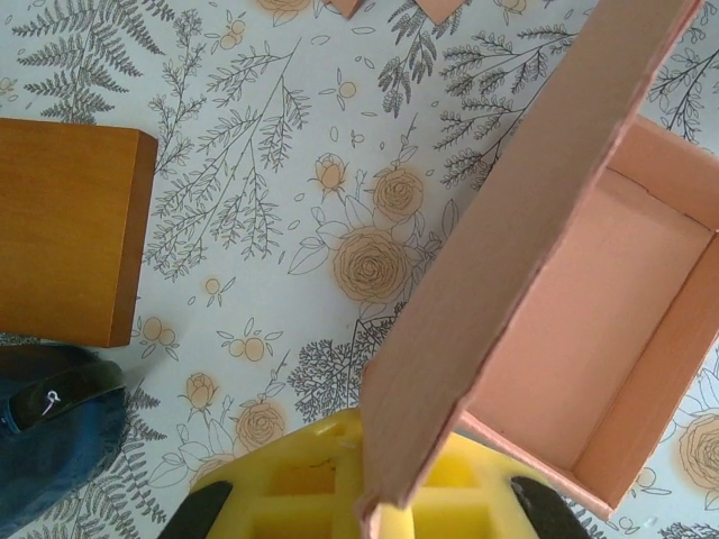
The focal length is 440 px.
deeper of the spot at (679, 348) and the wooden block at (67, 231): The wooden block at (67, 231).
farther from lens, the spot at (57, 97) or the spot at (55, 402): The spot at (57, 97).
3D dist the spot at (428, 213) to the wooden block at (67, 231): 0.197 m.
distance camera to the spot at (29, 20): 0.268 m.
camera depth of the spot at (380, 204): 0.236 m.
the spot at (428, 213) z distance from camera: 0.233 m.
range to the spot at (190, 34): 0.255 m.
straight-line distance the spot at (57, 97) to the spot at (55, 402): 0.192 m.
